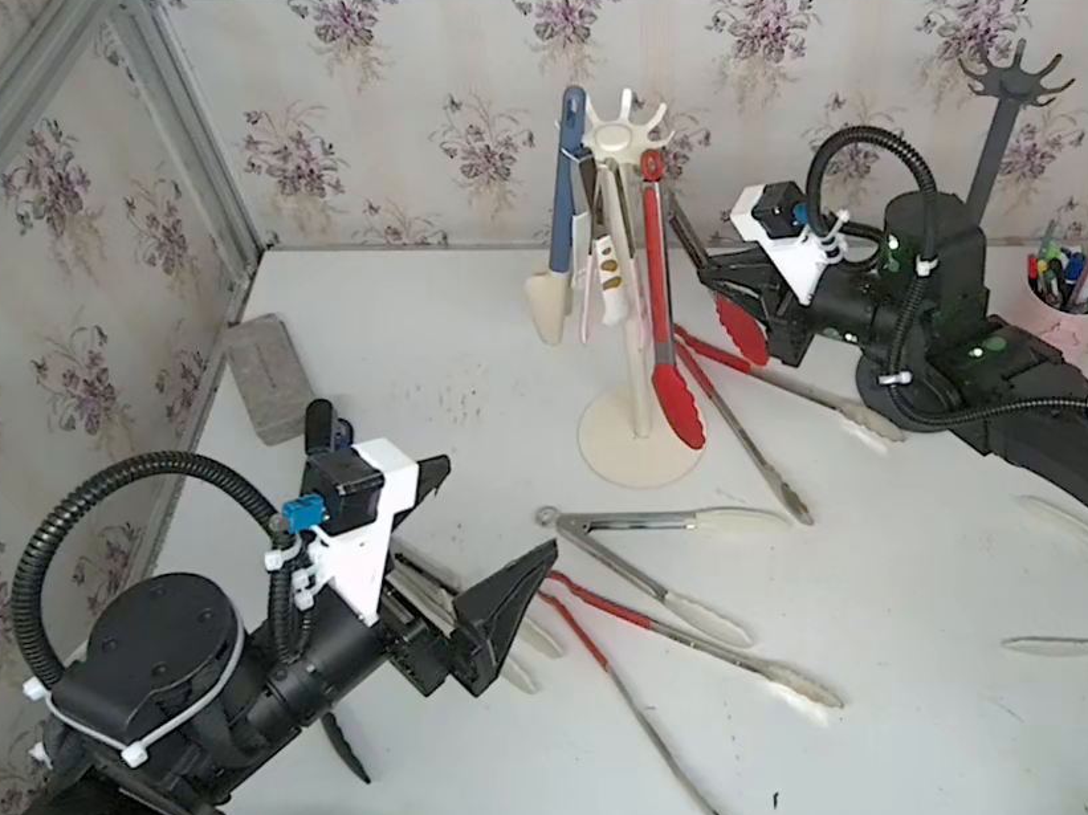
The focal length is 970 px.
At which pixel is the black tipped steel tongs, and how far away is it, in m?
(334, 728), 0.826 m
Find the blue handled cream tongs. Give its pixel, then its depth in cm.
(544, 298), 86.7 cm
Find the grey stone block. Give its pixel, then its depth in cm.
(276, 390), 105.1 cm
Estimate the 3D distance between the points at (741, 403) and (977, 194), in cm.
35.2
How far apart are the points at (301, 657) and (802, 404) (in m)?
0.679
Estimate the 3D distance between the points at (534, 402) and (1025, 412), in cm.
61.6
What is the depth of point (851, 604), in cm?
91.8
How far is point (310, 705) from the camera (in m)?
0.486
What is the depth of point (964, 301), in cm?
65.9
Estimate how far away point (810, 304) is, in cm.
72.1
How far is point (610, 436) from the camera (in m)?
1.053
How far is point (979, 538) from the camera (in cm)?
97.6
